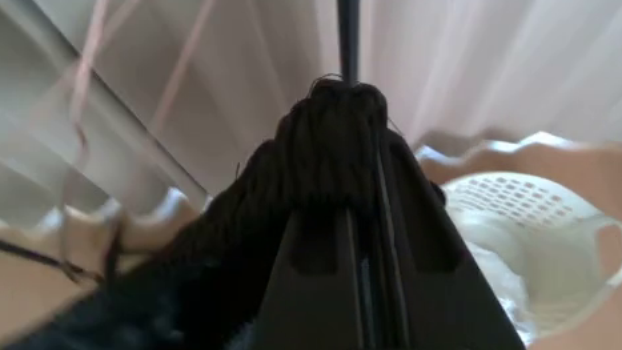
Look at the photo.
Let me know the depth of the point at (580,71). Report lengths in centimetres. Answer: about 98.2 centimetres
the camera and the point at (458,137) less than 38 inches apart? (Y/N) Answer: N
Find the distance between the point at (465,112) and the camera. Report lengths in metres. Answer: about 1.127 metres
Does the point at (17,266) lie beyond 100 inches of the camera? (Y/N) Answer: N
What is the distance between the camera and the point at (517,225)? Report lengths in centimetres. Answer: about 124.4 centimetres
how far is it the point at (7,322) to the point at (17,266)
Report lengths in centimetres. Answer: about 17.2 centimetres
